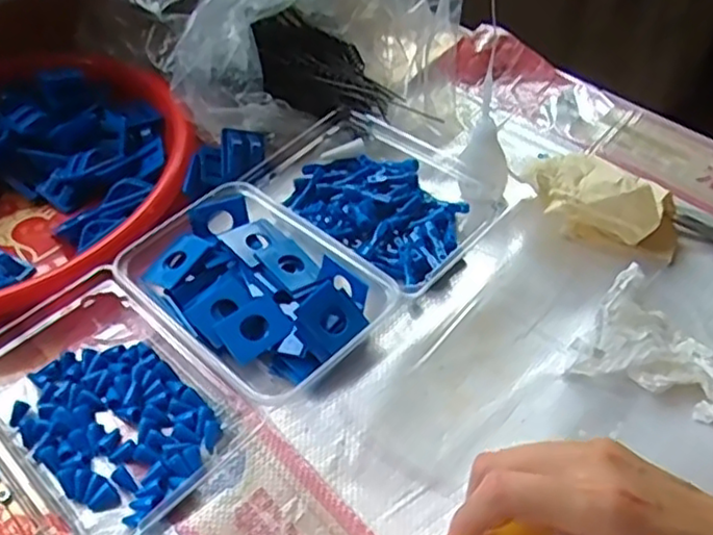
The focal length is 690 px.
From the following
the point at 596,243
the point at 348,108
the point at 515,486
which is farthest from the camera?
the point at 348,108

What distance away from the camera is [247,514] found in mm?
366

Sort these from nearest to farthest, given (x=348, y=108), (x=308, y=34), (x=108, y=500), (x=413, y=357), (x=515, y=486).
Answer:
(x=515, y=486) < (x=108, y=500) < (x=413, y=357) < (x=348, y=108) < (x=308, y=34)

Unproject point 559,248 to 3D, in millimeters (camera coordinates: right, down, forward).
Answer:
(140, -13, 473)

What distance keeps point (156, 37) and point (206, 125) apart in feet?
0.322

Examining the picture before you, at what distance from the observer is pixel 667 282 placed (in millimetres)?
454

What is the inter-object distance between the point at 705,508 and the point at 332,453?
187 millimetres

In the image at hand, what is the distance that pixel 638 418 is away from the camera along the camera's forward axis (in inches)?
15.23

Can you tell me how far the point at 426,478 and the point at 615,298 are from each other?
14.9 cm

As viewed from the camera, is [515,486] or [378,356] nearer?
[515,486]

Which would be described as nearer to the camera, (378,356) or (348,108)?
(378,356)

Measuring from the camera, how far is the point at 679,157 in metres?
0.535

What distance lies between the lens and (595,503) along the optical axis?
0.276 meters

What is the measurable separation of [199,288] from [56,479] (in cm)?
13.8

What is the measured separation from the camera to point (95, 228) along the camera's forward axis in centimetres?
48.4

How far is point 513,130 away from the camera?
1.889 ft

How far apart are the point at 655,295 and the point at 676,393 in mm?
81

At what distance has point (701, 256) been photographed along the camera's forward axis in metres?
0.460

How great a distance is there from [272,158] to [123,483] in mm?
286

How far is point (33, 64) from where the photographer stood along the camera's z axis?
632 mm

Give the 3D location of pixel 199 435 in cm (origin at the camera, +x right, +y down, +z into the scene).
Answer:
(-9.0, 9.7, 39.7)

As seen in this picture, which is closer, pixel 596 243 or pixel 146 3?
pixel 596 243

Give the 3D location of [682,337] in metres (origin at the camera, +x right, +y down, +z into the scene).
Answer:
(0.188, 0.041, 0.396)
